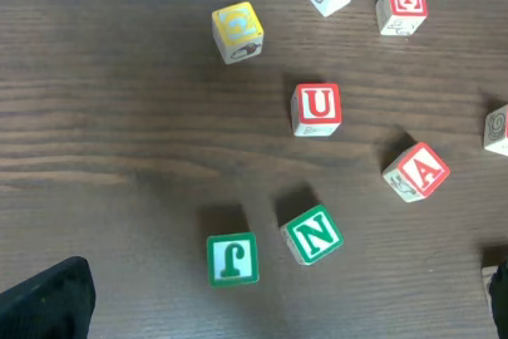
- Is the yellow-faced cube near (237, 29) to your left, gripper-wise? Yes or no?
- Yes
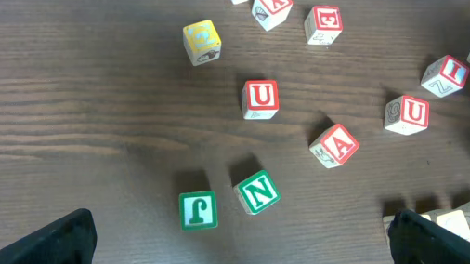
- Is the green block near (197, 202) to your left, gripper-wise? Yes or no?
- Yes
